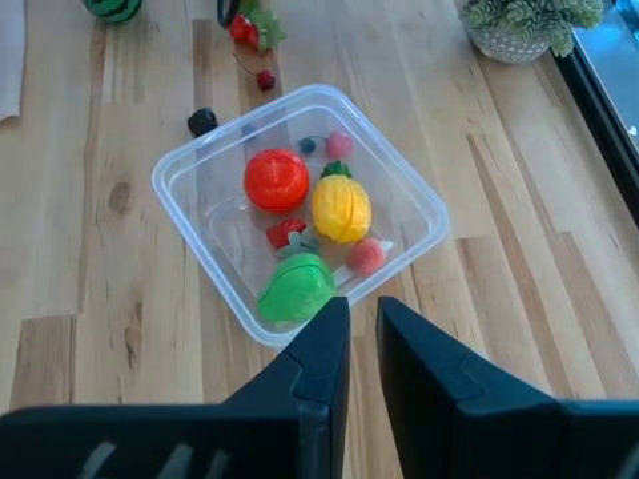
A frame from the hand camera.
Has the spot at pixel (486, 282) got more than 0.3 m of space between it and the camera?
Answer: yep
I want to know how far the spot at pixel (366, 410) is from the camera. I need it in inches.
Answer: The spot at pixel (366, 410) sits about 12.5 in away.
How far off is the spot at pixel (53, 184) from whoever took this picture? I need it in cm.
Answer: Around 37.1 cm.
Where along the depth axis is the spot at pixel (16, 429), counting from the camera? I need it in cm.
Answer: Looks like 3.6 cm.
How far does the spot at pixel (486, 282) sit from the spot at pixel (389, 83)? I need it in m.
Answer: Around 0.231 m, point to point.
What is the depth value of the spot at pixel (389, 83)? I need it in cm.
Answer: 45.6 cm or so.
